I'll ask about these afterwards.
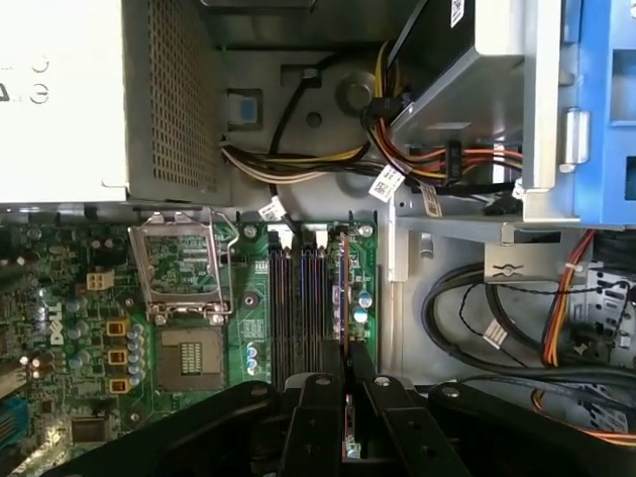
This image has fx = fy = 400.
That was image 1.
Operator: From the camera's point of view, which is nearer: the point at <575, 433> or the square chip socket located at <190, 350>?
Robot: the point at <575, 433>
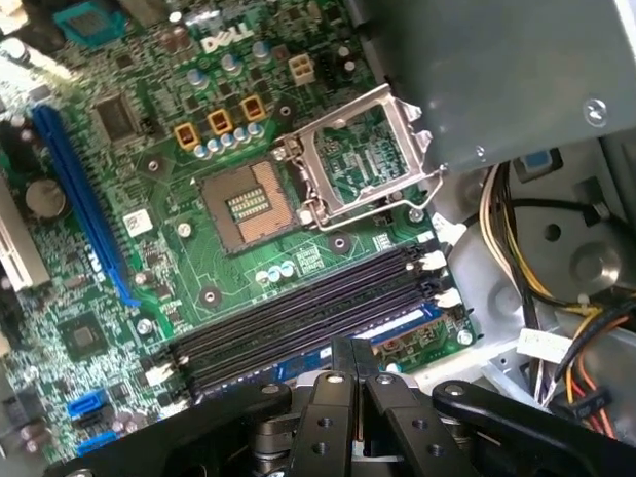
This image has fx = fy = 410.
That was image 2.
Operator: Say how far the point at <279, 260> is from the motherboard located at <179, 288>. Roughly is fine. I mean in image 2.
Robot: 6 centimetres
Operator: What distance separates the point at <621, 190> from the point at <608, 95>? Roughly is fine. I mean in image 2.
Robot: 18 centimetres
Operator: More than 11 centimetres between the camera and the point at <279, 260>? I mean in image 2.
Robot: yes
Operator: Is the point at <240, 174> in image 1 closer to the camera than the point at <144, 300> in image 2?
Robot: no
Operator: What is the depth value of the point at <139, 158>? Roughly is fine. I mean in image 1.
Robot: 11 centimetres
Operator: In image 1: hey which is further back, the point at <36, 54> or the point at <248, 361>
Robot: the point at <248, 361>
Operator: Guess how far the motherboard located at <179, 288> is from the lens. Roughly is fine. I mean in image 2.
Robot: 22 centimetres
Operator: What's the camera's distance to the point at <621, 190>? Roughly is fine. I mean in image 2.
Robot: 23 centimetres
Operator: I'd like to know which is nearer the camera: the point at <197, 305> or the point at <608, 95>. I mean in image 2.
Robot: the point at <608, 95>
